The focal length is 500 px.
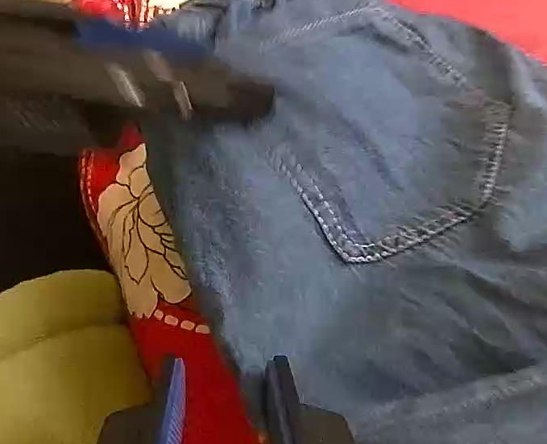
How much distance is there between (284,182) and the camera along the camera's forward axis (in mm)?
171

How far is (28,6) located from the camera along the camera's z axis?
6.07 inches

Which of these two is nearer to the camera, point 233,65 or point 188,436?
point 188,436

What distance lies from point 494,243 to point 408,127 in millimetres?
62

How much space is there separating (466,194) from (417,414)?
0.281 feet

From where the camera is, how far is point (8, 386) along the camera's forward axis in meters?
0.158

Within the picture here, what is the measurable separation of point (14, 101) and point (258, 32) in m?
0.137

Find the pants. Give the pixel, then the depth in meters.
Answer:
[428,204], 0.173 meters

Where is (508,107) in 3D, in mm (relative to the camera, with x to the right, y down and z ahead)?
(102, -50, 193)

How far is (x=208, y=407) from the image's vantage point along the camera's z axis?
15.7cm

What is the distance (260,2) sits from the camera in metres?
0.225

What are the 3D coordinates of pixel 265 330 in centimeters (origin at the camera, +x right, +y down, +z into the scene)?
(-0.2, 3.1, 14.1)

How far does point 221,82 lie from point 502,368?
4.72 inches

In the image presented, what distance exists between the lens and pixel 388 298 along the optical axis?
151 millimetres

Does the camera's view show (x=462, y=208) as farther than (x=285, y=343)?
Yes

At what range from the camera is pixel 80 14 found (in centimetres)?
17.0

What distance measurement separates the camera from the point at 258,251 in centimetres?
15.4

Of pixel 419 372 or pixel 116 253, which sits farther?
pixel 116 253
